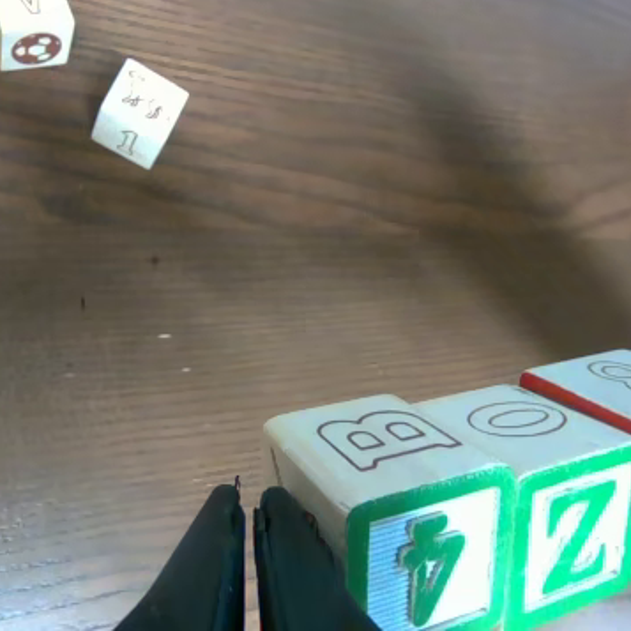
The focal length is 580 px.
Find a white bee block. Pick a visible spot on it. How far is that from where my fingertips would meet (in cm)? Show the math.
Where the fingertips would meet: pixel (247, 517), depth ≈ 9.5 cm
White bee block: pixel (145, 101), depth ≈ 24.6 cm
Forward = object depth - fingertip depth = 24.6 - 9.5 = 15.1 cm
Right of the fingertips ≈ -4.5 cm
Down from the fingertips ≈ -12.5 cm
Straight-line distance = √(forward² + right² + down²) = √(15.1² + (-4.5)² + (-12.5)²) = 20.1 cm
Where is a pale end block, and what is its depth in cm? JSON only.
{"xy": [409, 495], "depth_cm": 7.9}
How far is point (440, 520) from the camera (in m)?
0.082
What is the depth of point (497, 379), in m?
0.337
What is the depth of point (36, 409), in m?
0.229
